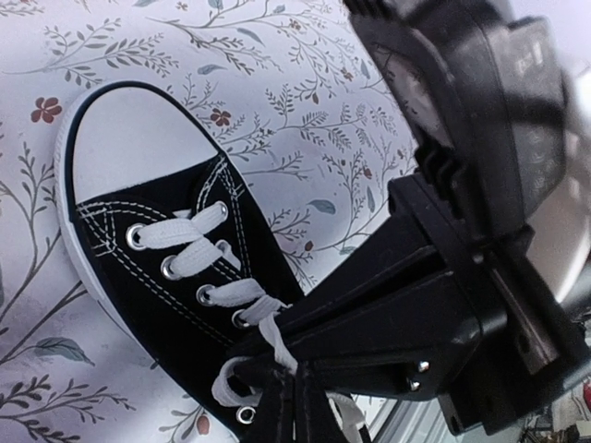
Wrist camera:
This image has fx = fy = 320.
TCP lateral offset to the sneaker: 4.2 centimetres left.
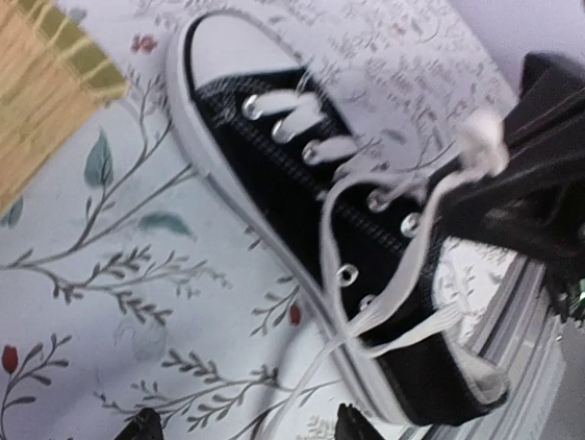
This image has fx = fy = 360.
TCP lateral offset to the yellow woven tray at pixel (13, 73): 10.9 centimetres left.
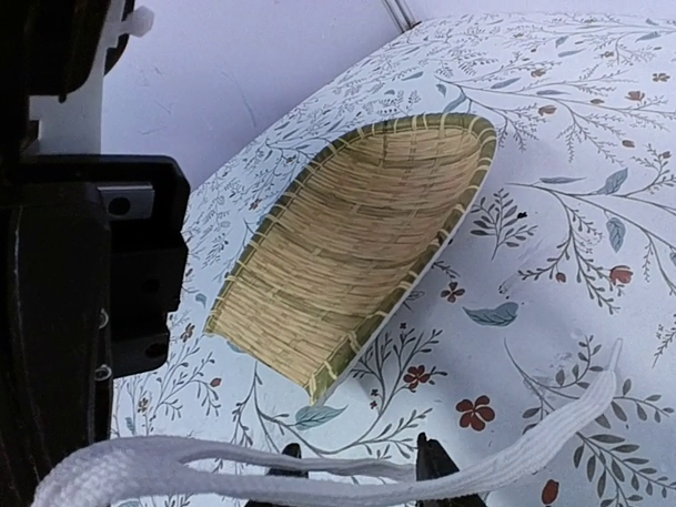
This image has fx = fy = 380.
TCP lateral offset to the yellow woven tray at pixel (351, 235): 0.4 centimetres left.
